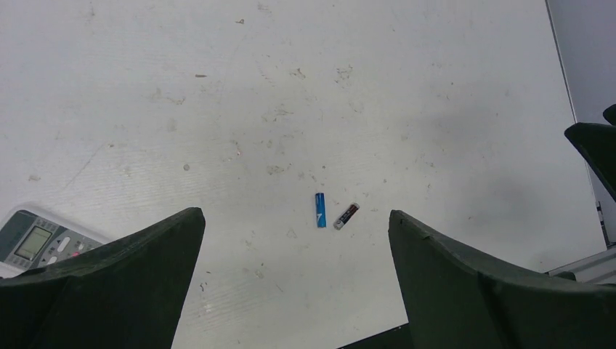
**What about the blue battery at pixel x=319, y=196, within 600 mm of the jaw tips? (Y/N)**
Y

